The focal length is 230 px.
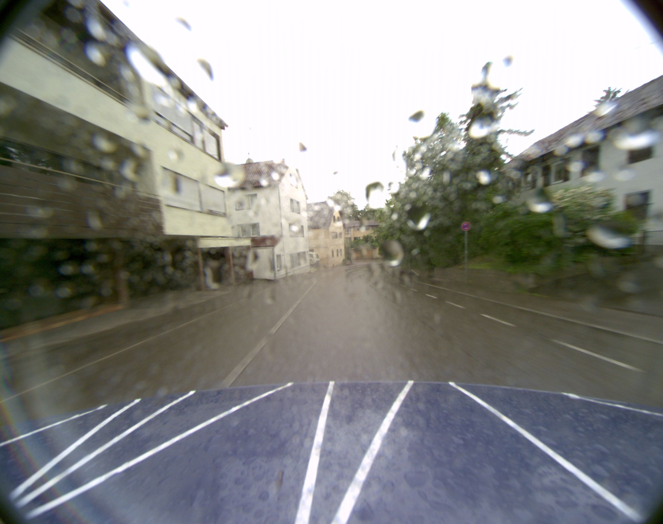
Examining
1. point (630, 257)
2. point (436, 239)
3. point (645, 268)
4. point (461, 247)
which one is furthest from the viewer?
point (436, 239)

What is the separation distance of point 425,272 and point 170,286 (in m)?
16.9

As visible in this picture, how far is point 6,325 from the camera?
570cm

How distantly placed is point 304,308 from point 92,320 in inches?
250

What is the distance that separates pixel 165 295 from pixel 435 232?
1572 centimetres

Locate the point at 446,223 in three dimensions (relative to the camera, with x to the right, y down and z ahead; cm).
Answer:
(639, -229, 1307)

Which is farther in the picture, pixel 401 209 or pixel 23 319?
pixel 401 209

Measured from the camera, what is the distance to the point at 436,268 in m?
15.9

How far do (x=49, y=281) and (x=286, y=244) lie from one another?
15.4m

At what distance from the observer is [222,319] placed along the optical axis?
692 cm

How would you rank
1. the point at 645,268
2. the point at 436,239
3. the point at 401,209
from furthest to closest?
the point at 401,209 > the point at 436,239 > the point at 645,268

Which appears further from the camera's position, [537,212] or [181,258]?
[181,258]

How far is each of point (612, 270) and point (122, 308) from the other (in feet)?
56.9

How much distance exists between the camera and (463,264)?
13759mm

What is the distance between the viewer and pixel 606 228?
8121 millimetres

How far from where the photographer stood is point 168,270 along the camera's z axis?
12679 mm

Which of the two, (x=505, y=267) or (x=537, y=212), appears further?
(x=505, y=267)

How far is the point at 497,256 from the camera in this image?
935cm

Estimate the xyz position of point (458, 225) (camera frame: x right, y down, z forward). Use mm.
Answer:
(7335, -2301, 13563)

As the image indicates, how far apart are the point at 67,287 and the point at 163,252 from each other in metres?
5.52

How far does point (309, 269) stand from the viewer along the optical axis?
27.7 metres

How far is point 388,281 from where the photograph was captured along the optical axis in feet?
54.0

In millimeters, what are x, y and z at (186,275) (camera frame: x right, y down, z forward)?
(-8840, 639, 14061)
